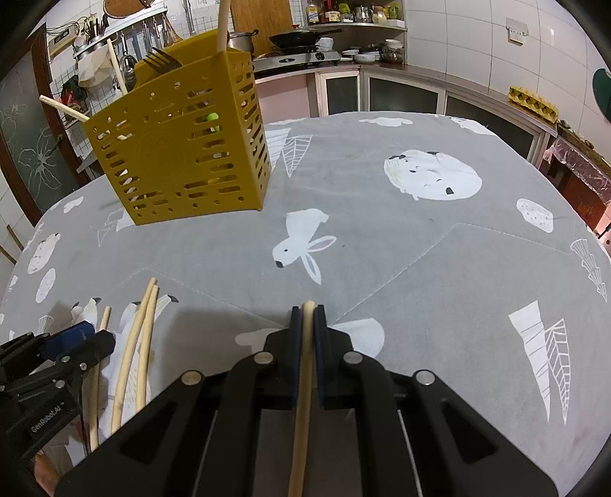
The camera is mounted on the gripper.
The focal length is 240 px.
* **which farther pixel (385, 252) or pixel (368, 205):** Pixel (368, 205)
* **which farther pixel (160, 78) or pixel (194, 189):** Pixel (194, 189)
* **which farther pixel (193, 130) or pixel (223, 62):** Pixel (193, 130)
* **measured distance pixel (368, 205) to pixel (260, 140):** 11.3 cm
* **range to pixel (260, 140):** 19.7 cm
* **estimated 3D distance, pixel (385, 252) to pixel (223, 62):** 16.4 cm
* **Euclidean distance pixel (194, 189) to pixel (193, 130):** 5.4 cm
